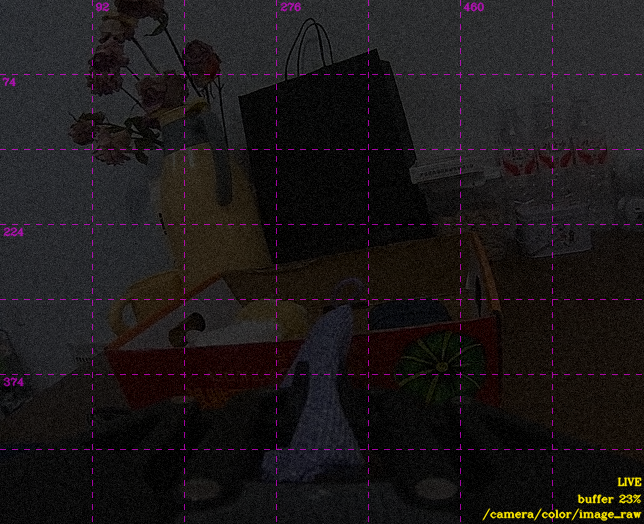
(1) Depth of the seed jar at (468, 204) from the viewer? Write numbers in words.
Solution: five hundred twenty-two millimetres
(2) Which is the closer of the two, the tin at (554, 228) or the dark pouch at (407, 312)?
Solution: the dark pouch
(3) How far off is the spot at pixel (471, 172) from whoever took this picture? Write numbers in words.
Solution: four hundred eighty millimetres
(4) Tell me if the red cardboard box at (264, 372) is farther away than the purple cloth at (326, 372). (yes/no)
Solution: yes
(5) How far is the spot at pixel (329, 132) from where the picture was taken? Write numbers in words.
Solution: five hundred eighty millimetres
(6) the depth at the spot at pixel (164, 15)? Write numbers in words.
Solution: four hundred sixty-one millimetres
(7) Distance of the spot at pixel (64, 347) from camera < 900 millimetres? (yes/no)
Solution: no
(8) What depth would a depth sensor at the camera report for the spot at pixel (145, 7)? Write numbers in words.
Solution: four hundred twenty-five millimetres
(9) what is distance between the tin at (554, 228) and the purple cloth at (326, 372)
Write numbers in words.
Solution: four hundred eighty-two millimetres
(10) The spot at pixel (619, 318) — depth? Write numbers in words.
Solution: two hundred eighty-eight millimetres
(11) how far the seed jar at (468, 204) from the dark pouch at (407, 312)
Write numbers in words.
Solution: two hundred fifty millimetres
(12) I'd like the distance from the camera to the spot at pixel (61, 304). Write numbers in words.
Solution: one thousand one hundred thirty-nine millimetres
